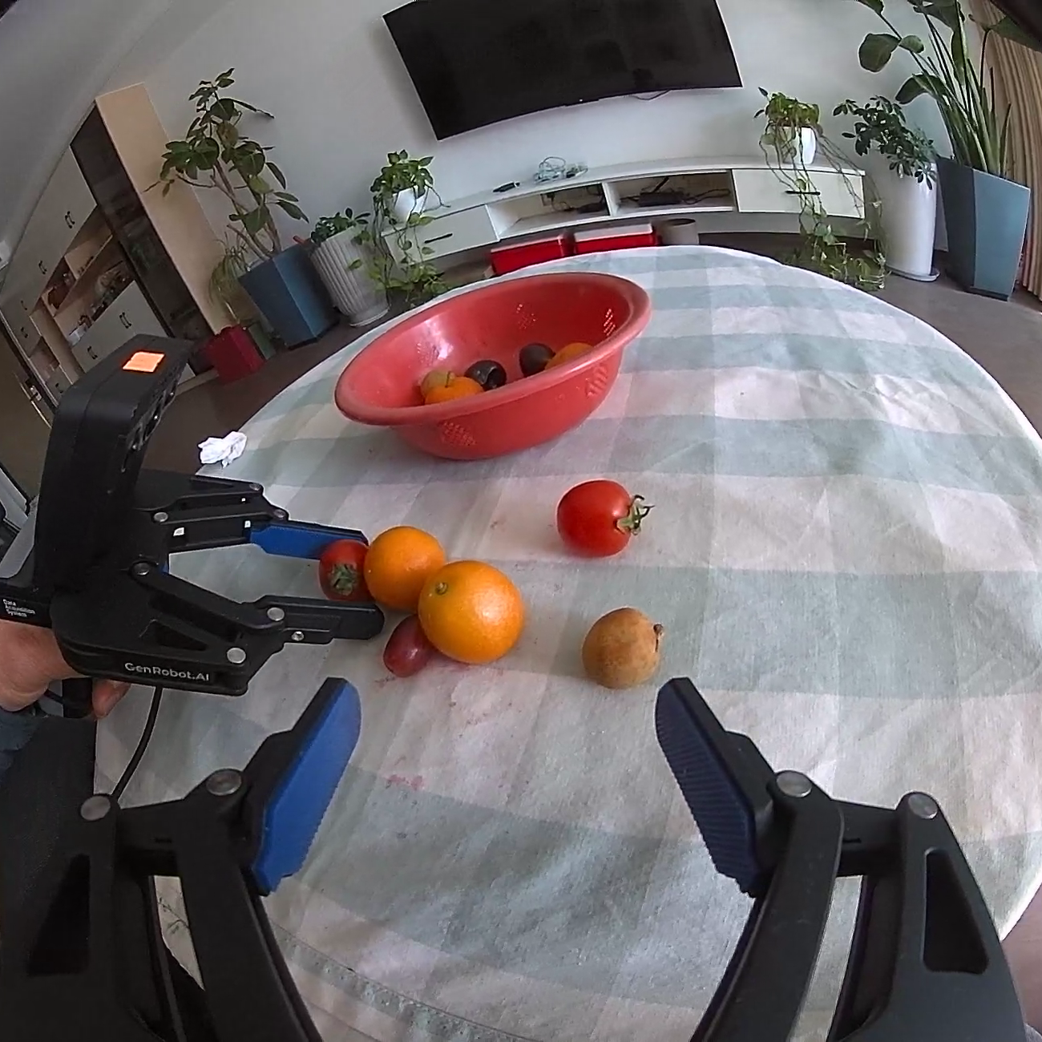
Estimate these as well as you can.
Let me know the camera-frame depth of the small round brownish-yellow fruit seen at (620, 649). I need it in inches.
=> I'd estimate 6.0 inches.
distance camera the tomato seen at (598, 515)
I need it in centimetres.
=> Roughly 19.1 centimetres from the viewpoint.
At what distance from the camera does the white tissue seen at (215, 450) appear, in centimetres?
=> 39.1 centimetres from the camera.
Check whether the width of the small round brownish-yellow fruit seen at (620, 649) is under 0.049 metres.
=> Yes.
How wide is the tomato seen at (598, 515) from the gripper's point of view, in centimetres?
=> That'd be about 3.3 centimetres.
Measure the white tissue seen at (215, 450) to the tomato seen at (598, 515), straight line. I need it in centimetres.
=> Around 37.4 centimetres, point to point.
